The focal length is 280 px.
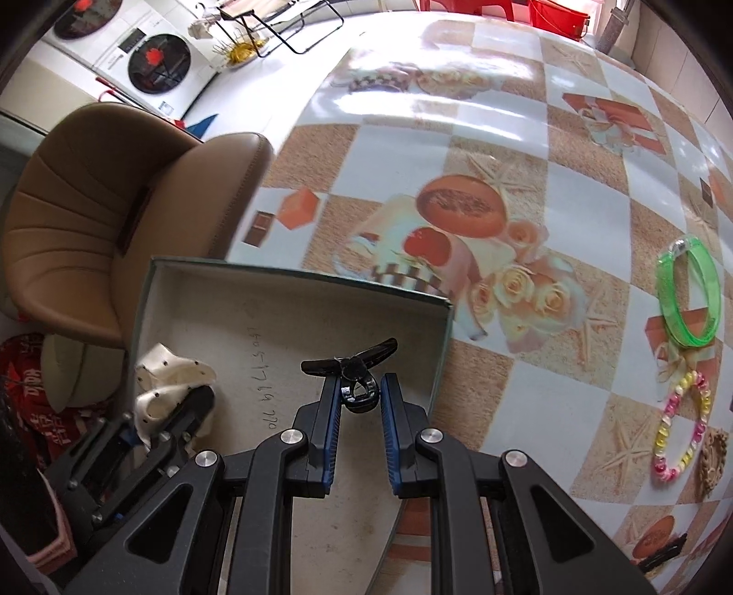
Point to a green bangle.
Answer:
(687, 293)

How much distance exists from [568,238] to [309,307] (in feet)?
0.505

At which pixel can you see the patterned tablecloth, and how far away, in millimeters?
(458,137), 149 millimeters

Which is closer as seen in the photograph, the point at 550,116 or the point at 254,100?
the point at 550,116

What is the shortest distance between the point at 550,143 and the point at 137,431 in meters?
0.311

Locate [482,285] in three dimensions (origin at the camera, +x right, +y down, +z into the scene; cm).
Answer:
(6.4, -1.4, 13.5)

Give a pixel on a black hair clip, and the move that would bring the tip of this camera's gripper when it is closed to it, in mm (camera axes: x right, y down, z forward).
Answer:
(352, 361), offset (-4, -15, -9)

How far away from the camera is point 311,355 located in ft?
0.495

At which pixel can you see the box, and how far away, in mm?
(298, 279), 132 mm

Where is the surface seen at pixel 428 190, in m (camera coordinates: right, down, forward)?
(0.041, -0.072, 0.151)

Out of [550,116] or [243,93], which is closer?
[550,116]

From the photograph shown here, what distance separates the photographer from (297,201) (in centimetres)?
17.7

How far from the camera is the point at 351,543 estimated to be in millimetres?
129

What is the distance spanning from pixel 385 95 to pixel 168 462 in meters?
0.275

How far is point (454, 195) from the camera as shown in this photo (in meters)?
0.146

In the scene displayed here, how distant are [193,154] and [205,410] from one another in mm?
534

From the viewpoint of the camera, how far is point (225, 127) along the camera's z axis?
43.88 inches

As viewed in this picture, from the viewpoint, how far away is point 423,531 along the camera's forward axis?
4.80 inches

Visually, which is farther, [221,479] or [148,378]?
[148,378]

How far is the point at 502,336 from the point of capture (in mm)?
129

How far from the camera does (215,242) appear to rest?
0.377m
